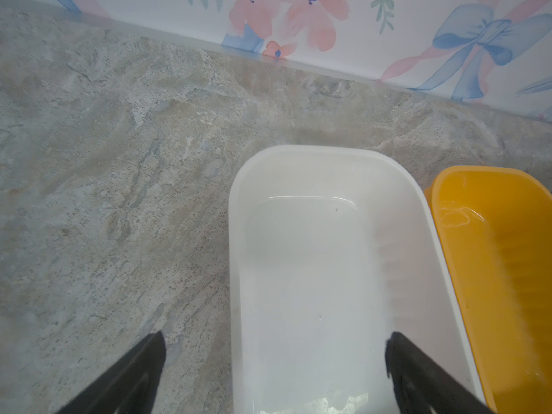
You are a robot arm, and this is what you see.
A vertical line starts at the photo's centre and slides sideways. To cross the yellow tub at (536, 315) before reaching a side edge, which way should it slide, right or left?
right
If an object at the centre and the yellow tub at (536, 315) were listed from right to left, would the yellow tub at (536, 315) be listed after or before the centre object?
before
